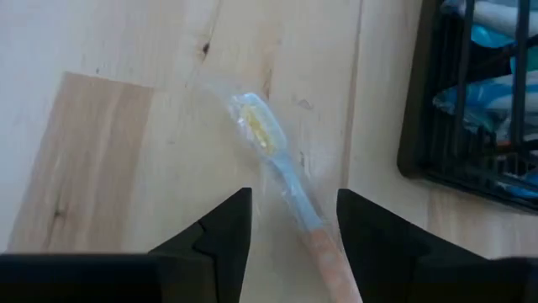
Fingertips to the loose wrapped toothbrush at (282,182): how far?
1.8 centimeters
